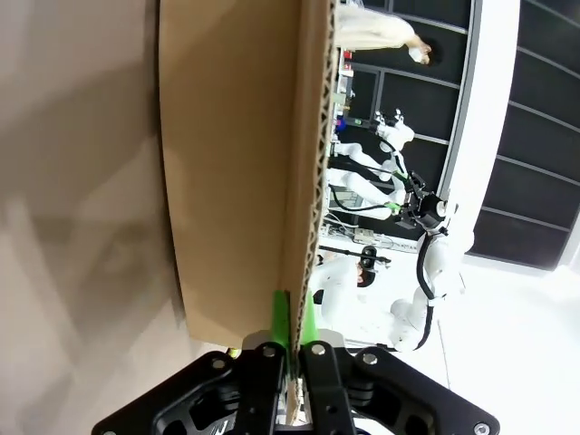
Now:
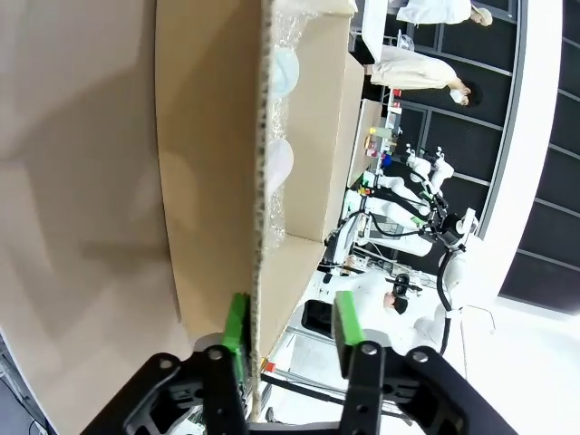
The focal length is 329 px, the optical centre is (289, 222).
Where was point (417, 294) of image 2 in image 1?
[386, 266]
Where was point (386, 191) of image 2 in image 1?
[344, 159]
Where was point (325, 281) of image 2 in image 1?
hidden
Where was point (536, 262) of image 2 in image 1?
[502, 218]
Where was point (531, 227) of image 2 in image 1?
[494, 184]
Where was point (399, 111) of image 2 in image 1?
[350, 73]
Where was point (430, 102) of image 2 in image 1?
[383, 63]
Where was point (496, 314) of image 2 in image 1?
[465, 274]
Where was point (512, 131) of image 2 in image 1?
[470, 89]
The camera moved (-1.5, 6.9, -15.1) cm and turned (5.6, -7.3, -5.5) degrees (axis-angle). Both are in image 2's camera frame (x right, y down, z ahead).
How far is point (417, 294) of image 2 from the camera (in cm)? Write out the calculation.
Same point in image 1: (386, 266)
Lens distortion: too large to triangulate
Estimated depth ≈ 219.7 cm
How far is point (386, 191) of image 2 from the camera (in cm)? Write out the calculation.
Same point in image 1: (344, 159)
Lens distortion: small
Without the rotation = (344, 159) rotated by (-5.6, 7.3, 5.5) degrees = (392, 198)
Parallax in y = 198 − 191 = 7 px, too small to triangulate
Estimated depth ≈ 259.4 cm
